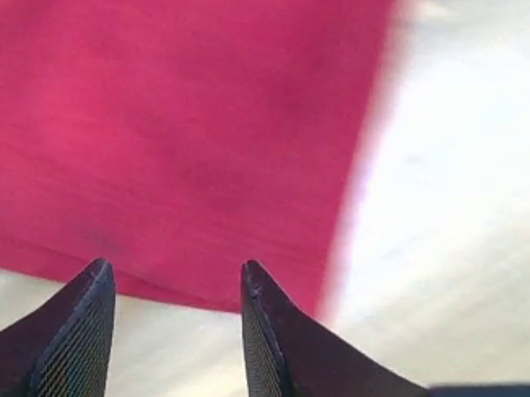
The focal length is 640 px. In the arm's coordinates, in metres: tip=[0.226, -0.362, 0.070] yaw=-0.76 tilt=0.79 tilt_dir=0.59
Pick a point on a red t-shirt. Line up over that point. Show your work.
Red t-shirt: at (51, 10)
Where the gripper would land: (145, 238)
Gap right in the picture ≈ -0.027 m
Gap up in the picture ≈ 0.069 m
Picture right, in the arm's axes = (cos(yaw), sin(yaw)) = (cos(-0.76), sin(-0.76)) = (0.725, -0.689)
Picture up, in the arm's axes = (-sin(yaw), cos(yaw)) = (0.689, 0.725)
Move = gap right · picture right + gap up · picture up = -0.027 · (0.725, -0.689) + 0.069 · (0.689, 0.725) = (0.028, 0.069) m
Target = tip + move = (0.226, -0.362) + (0.028, 0.069) = (0.254, -0.293) m
Distance to move = √(0.028² + 0.069²) = 0.074 m
Lined up to begin with (within 0.02 m)? 0.074 ≥ 0.02, so no
